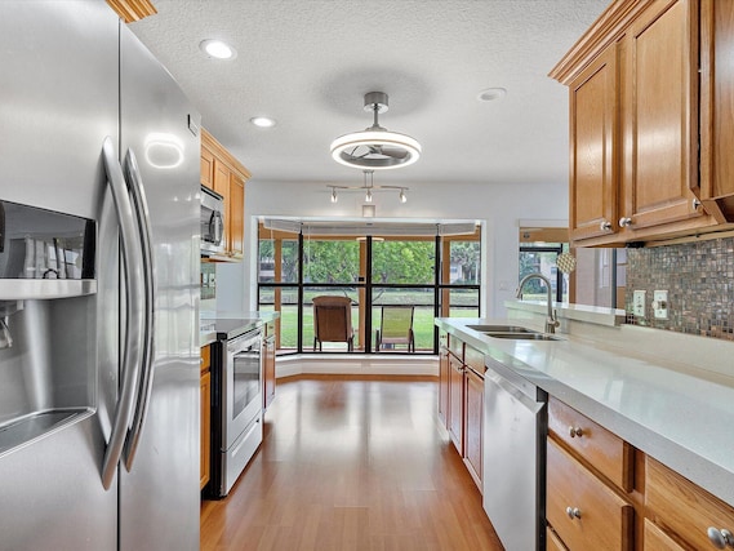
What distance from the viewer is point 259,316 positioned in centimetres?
335

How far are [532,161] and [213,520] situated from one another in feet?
13.3

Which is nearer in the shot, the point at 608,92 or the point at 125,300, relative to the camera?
the point at 125,300

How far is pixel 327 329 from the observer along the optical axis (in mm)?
5642

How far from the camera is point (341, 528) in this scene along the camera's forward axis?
2.05 meters

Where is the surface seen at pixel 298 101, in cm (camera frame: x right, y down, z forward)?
(-46, -118, 294)

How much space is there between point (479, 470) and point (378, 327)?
3690 mm

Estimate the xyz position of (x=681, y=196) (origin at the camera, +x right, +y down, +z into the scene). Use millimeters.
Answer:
(955, -239, 1318)

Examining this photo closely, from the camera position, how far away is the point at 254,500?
2294 millimetres

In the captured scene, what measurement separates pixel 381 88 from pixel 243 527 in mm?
2549

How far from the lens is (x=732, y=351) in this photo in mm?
1390

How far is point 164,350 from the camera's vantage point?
114 centimetres

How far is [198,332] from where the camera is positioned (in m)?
1.40

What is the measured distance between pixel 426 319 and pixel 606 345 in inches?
153

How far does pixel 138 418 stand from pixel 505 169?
450cm

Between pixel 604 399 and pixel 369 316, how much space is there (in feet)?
15.8

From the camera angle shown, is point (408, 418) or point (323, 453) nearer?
point (323, 453)

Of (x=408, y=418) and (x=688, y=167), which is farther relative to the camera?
(x=408, y=418)

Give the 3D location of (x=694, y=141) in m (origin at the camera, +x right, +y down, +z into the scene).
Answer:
(0.92, -0.38, 1.22)

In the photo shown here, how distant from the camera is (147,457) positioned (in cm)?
107

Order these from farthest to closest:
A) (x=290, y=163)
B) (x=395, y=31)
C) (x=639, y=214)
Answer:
1. (x=290, y=163)
2. (x=395, y=31)
3. (x=639, y=214)

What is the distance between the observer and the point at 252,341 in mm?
2739

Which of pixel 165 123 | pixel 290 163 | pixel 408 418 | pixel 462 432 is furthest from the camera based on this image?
pixel 290 163
